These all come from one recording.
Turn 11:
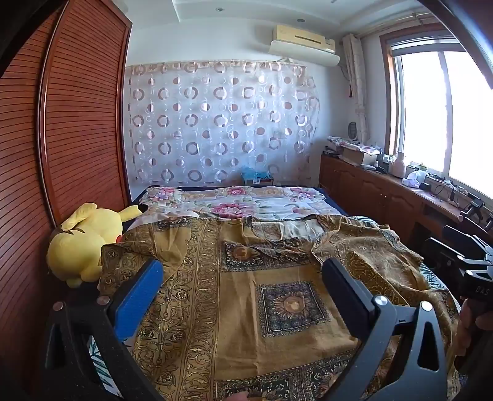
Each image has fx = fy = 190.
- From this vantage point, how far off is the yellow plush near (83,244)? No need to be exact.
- 17 inches
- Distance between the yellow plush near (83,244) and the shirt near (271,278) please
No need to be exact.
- 22 inches
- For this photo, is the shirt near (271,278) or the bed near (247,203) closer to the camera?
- The shirt
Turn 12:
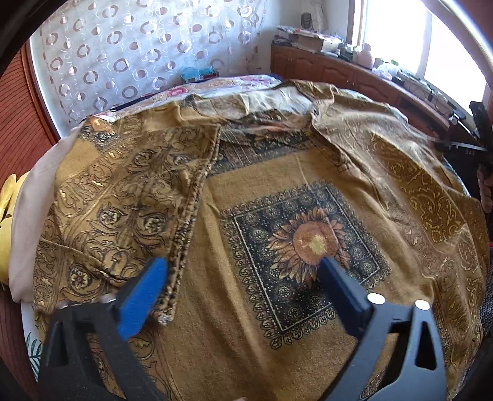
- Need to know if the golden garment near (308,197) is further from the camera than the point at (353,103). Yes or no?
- No
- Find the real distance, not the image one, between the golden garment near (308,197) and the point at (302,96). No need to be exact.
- 9 inches
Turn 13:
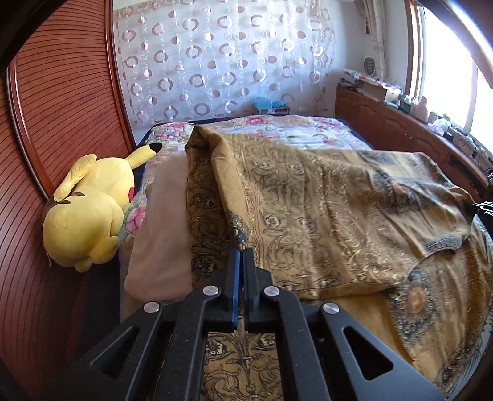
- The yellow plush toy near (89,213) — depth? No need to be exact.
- 13 inches
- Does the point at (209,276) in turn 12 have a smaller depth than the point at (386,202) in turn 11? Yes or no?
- Yes
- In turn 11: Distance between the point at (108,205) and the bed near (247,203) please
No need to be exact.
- 35 inches
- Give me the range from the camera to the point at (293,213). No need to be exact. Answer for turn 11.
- 46 inches
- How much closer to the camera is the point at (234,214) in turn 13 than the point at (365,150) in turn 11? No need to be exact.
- 55 inches
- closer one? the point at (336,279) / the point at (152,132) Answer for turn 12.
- The point at (336,279)
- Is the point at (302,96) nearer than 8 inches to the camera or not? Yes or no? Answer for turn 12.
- No
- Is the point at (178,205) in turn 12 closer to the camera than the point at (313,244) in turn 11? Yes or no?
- Yes
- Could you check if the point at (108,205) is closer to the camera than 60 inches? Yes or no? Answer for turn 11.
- Yes
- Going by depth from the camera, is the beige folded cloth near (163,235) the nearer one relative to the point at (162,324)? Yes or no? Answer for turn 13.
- No
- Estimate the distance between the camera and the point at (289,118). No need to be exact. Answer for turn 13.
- 48 inches
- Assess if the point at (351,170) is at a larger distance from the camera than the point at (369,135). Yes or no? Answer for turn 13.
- No
